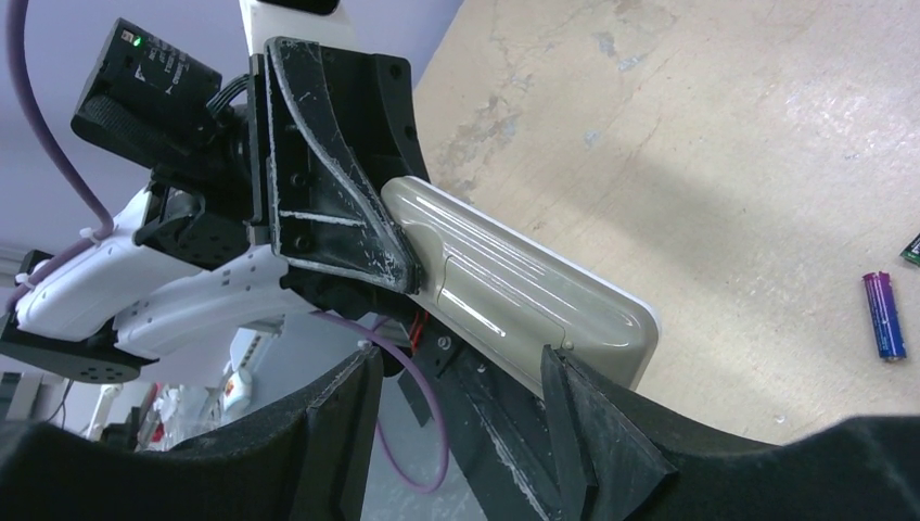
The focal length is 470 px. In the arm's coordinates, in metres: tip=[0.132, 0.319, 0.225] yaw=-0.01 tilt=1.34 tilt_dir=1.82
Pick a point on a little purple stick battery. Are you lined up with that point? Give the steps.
Little purple stick battery: at (877, 281)
Spot straight below the gripper: (512, 361)
Error right in the picture ≈ 0.090 m
Error up in the picture ≈ 0.053 m
Picture right, in the arm's axes = (cos(yaw), sin(yaw)) = (cos(-0.01), sin(-0.01)) = (1.000, -0.010)
Picture up, in the arm's axes = (-sin(yaw), cos(yaw)) = (0.010, 1.000)
Move = error right × picture right + error up × picture up = 0.090 × (1.000, -0.010) + 0.053 × (0.010, 1.000) = (0.091, 0.052) m
Goal = tip + move = (0.132, 0.319) + (0.091, 0.052) = (0.223, 0.371) m
Distance to move = √(0.091² + 0.052²) = 0.105 m
Lined up (within 0.02 m)? 0.105 ≥ 0.02, so no
